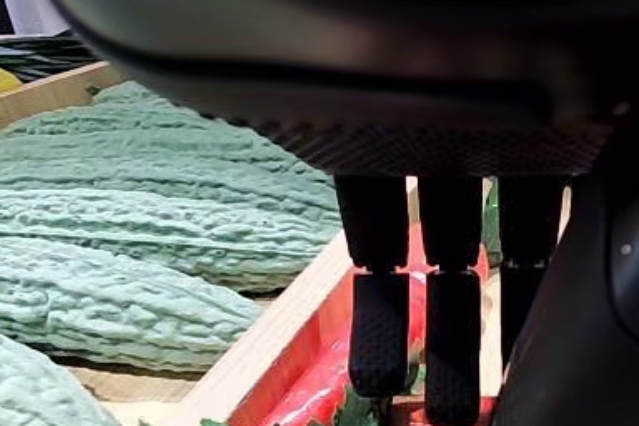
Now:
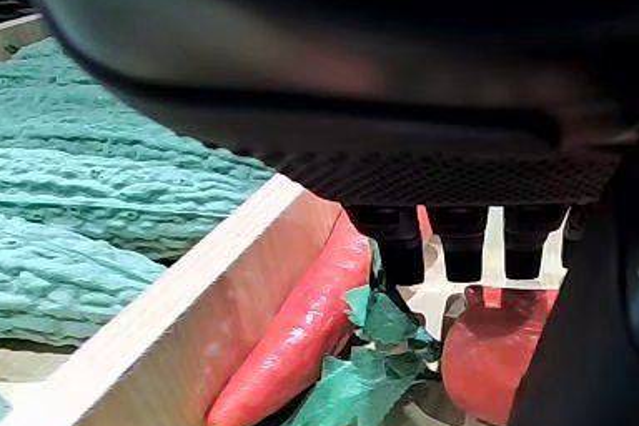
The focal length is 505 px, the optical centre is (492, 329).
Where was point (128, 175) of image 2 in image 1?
[218, 217]
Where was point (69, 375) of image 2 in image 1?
[198, 400]
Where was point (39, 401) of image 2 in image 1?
[173, 424]
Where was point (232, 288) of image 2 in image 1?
[321, 324]
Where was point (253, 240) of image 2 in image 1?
[338, 280]
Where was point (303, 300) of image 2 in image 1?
hidden
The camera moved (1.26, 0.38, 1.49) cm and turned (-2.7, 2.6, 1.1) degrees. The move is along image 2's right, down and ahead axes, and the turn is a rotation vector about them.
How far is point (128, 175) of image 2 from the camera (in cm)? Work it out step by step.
Match in image 1: (218, 217)
Lens distortion: small
Without the rotation = (218, 217) rotated by (2.7, -2.6, -1.1) degrees = (182, 194)
Shift in x = 182 − 128 = 54 px
Pixels from centre = 182 − 492 = -310 px
Depth = (focal length × move right − pixels from centre × move ahead) ÷ shift = (505 × 1.26 − (-310) × 1.49) ÷ 54 = (636.3 − (-461.9)) ÷ 54 = 1098.2 ÷ 54 = 20.3 cm
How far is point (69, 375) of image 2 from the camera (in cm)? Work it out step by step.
Match in image 1: (198, 400)
Lens distortion: small
Without the rotation = (198, 400) rotated by (2.7, -2.6, -1.1) degrees = (170, 383)
Shift in x = 170 − 69 = 101 px
Pixels from centre = 170 − 492 = -322 px
Depth = (focal length × move right − pixels from centre × move ahead) ÷ shift = (505 × 1.26 − (-322) × 1.49) ÷ 101 = (636.3 − (-479.78)) ÷ 101 = 1116.08 ÷ 101 = 11.1 cm
